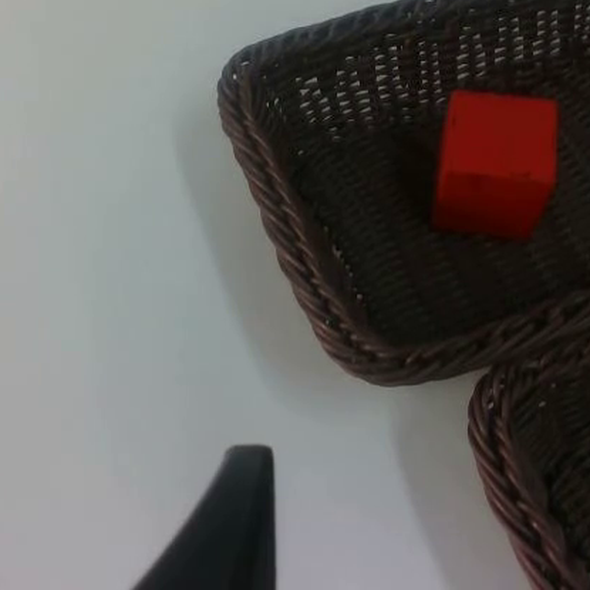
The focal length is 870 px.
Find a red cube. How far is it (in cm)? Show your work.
Location: (498, 149)
Edge pixels: (490, 233), (504, 96)
Size in the image = √((504 − 490)² + (233 − 96)²) = 138 px
Real size ≈ 6.6 cm
Distance = focal length × real size ÷ size in the image = 870 × 6.6 ÷ 138 = 41.6 cm
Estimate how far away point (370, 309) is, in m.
0.417
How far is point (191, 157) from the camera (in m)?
0.478
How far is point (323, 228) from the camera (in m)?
0.441
